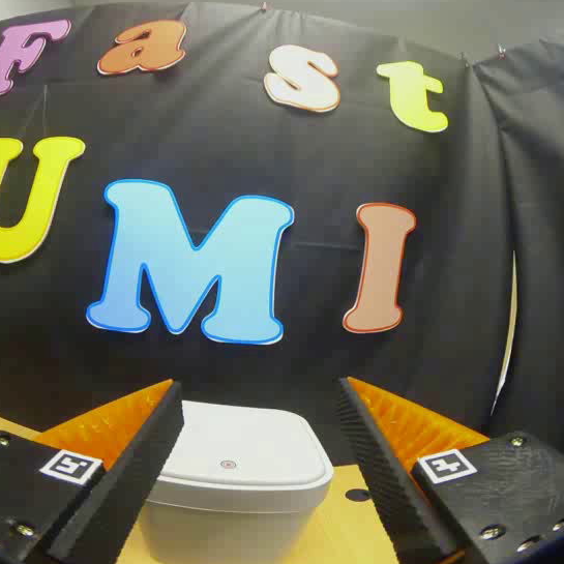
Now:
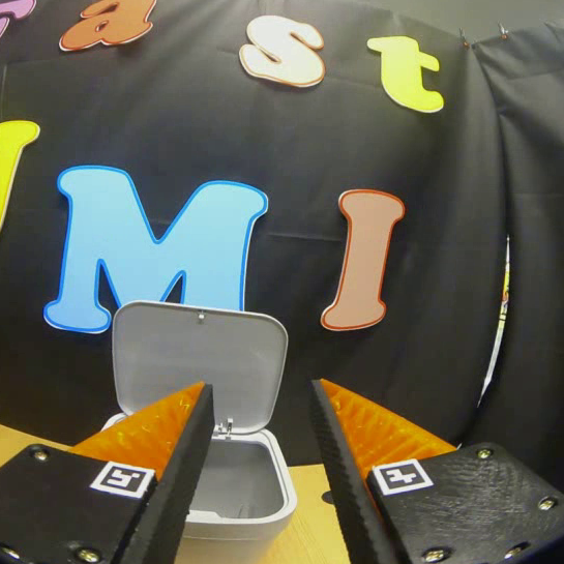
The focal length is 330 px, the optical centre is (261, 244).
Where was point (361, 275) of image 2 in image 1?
[378, 282]
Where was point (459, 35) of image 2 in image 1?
[461, 57]
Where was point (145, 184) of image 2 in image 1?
[184, 197]
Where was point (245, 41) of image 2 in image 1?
[268, 70]
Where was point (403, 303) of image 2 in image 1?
[417, 308]
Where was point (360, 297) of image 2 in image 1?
[378, 302]
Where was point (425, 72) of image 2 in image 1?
[430, 95]
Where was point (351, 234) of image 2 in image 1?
[368, 244]
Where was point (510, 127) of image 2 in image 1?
[510, 141]
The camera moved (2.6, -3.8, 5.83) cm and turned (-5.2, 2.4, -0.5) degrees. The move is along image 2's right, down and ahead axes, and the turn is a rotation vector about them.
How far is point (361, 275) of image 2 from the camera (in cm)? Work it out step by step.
Match in image 1: (378, 282)
Lens distortion: too large to triangulate
Depth by eye ≈ 58.8 cm
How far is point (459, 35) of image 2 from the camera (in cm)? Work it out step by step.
Match in image 1: (461, 57)
Lens distortion: too large to triangulate
Depth by eye ≈ 73.2 cm
